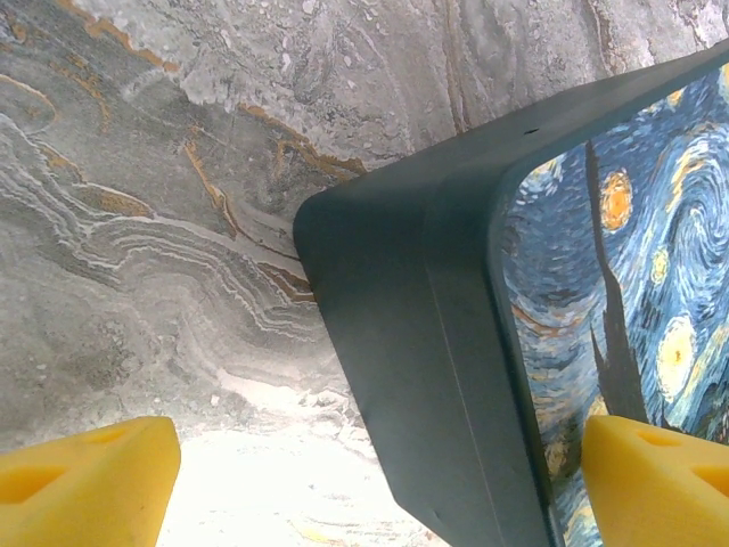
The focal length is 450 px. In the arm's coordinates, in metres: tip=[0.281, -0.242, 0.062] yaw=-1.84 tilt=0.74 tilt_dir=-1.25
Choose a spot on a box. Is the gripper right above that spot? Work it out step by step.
Box: pixel (433, 343)
Going straight down, the gripper lands at: (275, 383)
Gap right in the picture ≈ 0.010 m
Gap up in the picture ≈ 0.021 m
Picture right, in the arm's axes = (cos(yaw), sin(yaw)) = (cos(-1.84), sin(-1.84)) = (-0.266, -0.964)
Picture up, in the arm's axes = (-sin(yaw), cos(yaw)) = (0.964, -0.266)
Move = gap right · picture right + gap up · picture up = 0.010 · (-0.266, -0.964) + 0.021 · (0.964, -0.266) = (0.018, -0.015) m
New position = tip + move = (0.281, -0.242) + (0.018, -0.015) = (0.299, -0.257) m
Distance to move = √(0.018² + (-0.015)²) = 0.023 m
Lined up (within 0.02 m)? 0.023 ≥ 0.02, so no
